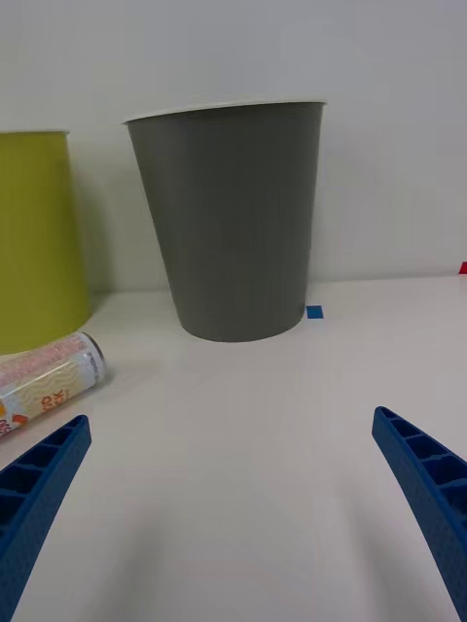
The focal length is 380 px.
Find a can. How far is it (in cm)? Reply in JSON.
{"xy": [47, 383], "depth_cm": 30.9}
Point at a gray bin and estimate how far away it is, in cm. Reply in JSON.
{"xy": [232, 224], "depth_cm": 35.0}
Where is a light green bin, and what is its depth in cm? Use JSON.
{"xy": [36, 238], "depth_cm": 40.4}
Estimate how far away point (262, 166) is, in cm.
33.0
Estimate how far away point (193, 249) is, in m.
0.372
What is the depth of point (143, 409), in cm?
32.1
